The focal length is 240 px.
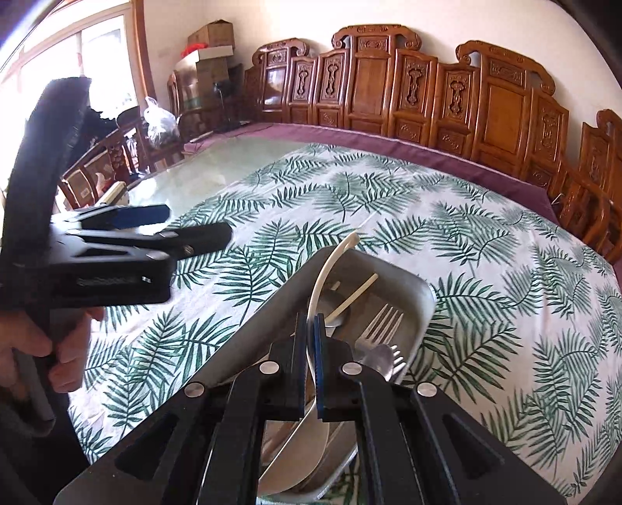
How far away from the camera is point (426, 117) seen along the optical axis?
0.888 m

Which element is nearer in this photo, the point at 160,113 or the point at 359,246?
the point at 359,246

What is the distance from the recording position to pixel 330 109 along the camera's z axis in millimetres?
1174

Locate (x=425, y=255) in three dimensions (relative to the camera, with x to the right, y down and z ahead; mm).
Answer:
(153, -9, 290)

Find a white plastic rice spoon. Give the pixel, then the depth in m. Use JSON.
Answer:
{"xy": [325, 272], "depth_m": 0.145}

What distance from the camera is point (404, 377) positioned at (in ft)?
0.604

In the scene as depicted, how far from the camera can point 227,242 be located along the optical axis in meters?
0.140

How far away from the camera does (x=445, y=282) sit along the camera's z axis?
0.837ft

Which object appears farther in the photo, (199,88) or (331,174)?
(199,88)

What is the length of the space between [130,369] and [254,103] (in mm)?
1842

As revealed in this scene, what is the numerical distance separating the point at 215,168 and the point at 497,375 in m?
0.708

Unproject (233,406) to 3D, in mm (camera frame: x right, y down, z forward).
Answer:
(-22, 42, 58)

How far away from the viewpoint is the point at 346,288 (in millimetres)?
256

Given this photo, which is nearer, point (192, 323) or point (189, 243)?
point (189, 243)

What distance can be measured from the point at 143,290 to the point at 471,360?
0.264 m

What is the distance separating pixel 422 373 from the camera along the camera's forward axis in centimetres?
18.5

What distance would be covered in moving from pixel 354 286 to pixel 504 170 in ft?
3.502

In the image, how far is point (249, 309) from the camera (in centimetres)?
25.2
